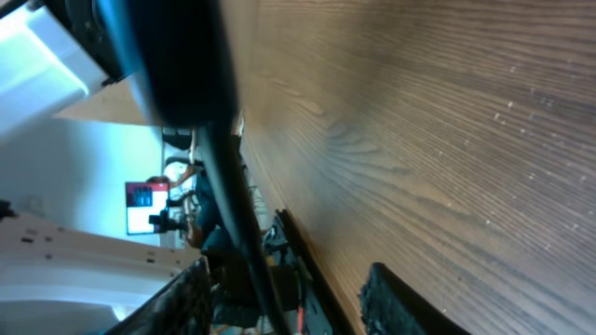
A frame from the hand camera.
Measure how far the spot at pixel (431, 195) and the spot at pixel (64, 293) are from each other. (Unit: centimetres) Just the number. 33.8
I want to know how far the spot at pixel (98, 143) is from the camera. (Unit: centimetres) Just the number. 320.2
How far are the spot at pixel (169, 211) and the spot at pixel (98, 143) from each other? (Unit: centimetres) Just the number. 141.3
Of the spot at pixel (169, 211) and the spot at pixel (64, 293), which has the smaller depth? spot at pixel (64, 293)
